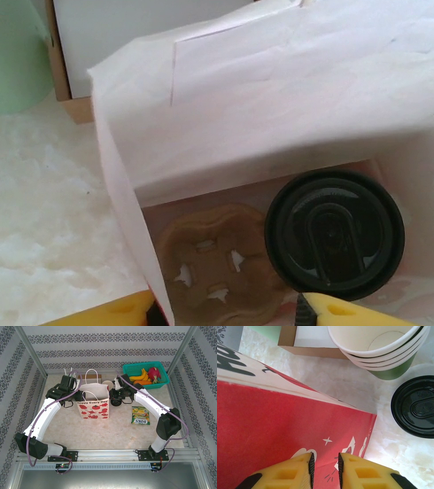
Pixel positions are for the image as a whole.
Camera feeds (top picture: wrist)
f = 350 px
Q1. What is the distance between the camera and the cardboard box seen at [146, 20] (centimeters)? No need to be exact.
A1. 36 centimeters

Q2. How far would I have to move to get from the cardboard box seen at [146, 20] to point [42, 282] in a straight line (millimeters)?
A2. 266 millimeters

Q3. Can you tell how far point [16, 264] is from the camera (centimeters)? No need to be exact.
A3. 30 centimeters

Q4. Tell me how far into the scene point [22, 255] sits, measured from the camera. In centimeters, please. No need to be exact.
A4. 30 centimeters

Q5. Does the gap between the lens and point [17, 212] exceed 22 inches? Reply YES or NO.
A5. NO

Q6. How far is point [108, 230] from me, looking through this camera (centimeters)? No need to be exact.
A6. 32 centimeters

